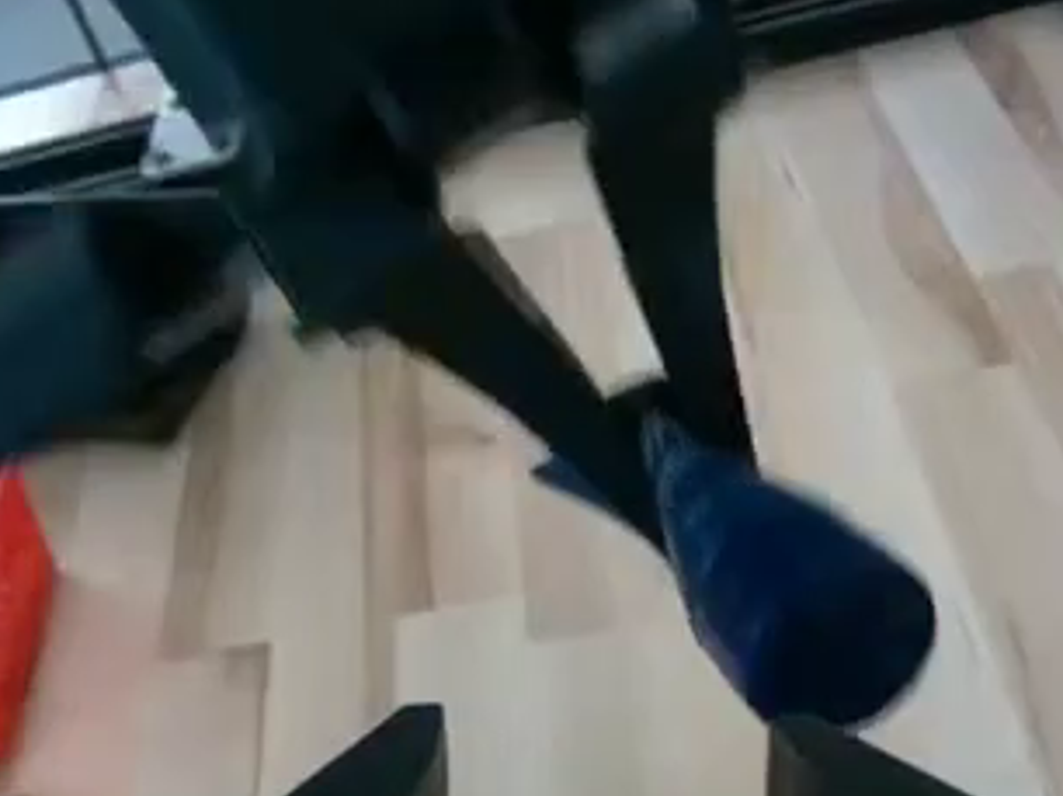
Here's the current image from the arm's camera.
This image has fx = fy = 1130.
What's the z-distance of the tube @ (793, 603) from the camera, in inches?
The depth is 5.6 inches.

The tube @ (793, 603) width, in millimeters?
Maybe 25 millimeters.

